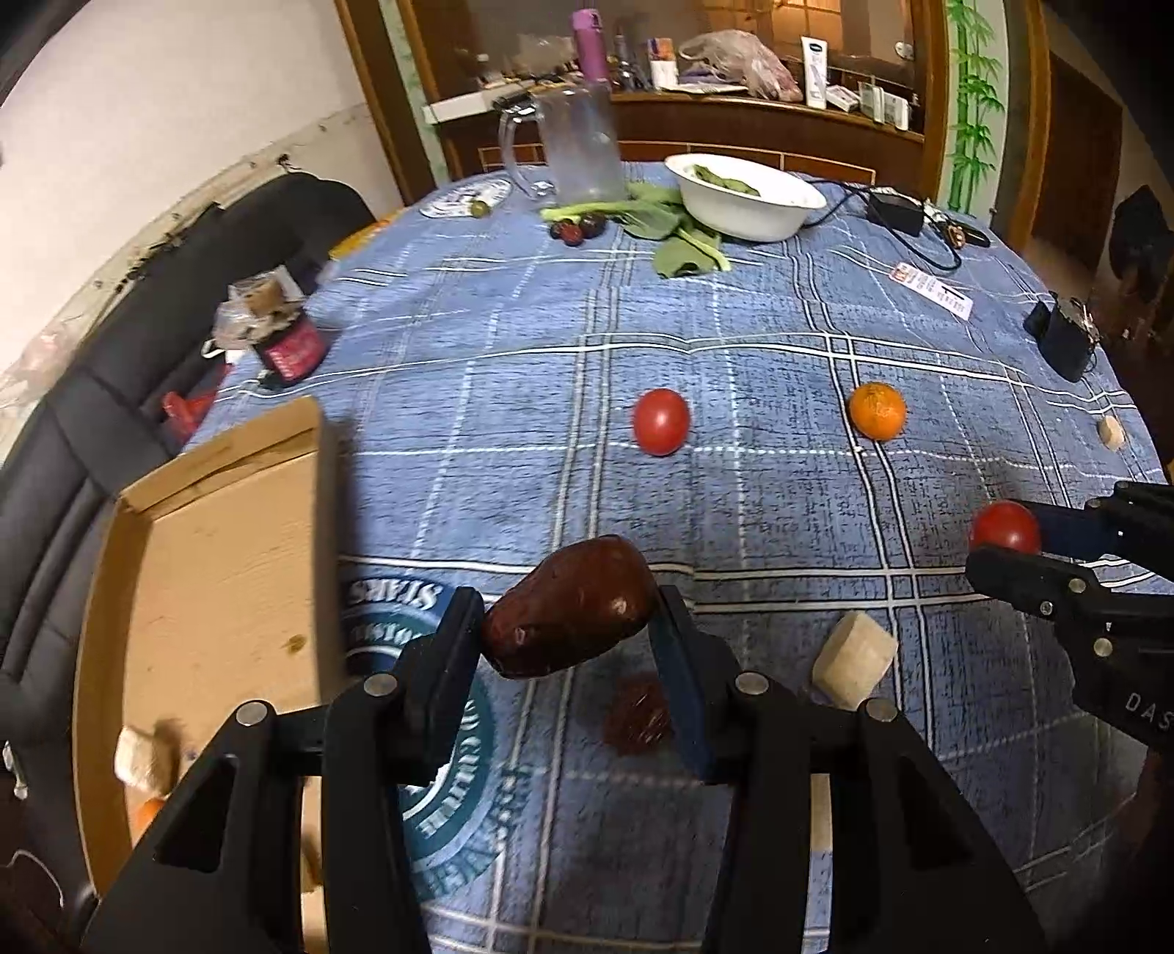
If a pointer landed on the tan block at 853,659 when it was meant for the dark brown fruit at 569,617, which direction would correct it, left or right? Left
Using a heat-style depth colormap where near is light and far is dark, would the red tomato at 661,420 or the tan block at 853,659 be the darker patch? Answer the tan block at 853,659 or the red tomato at 661,420. The red tomato
To make 'the red tomato at 661,420 is ___ the camera than the dark brown fruit at 569,617' false, which would you put in the blank, farther from or closer to? Closer to
Moving the cardboard box at 213,580 away from the photo's centre by pushing: which side is the pusher on, left or right? Right
Splitting the image with a vertical line between the tan block at 853,659 and the red tomato at 661,420, is the tan block at 853,659 in the right or left part? Right
Suppose this picture is shown in an ordinary, unmirrored preview. Does the orange at 875,409 appear on the right or left side of the red tomato at 661,420? Right
